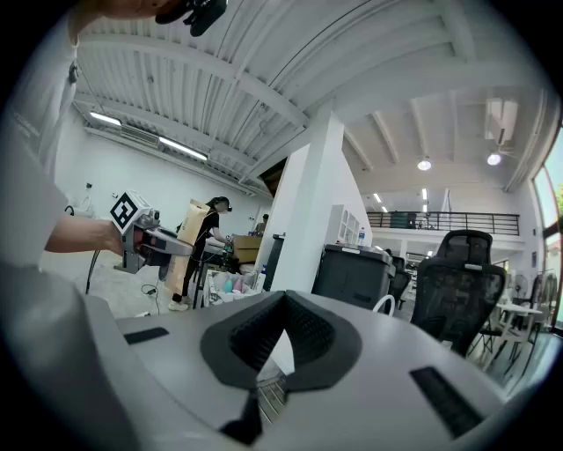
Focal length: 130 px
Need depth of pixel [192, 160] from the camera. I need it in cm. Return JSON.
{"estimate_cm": 340.1}
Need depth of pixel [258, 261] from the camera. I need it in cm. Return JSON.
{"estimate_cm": 176.0}
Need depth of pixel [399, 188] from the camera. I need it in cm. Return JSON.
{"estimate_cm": 422.9}
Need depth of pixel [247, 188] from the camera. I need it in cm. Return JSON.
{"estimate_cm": 402.6}
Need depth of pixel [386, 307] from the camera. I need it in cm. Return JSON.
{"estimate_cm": 110.2}
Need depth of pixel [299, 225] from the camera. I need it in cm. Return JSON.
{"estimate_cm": 98.0}
